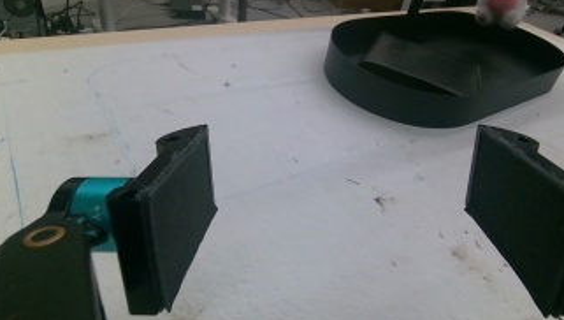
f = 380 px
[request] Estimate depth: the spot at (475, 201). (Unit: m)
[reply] Depth: 0.106 m.
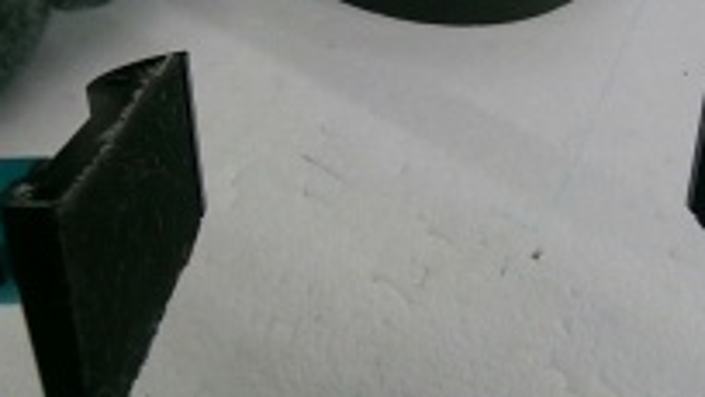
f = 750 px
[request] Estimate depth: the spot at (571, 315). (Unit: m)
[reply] Depth: 0.185 m.
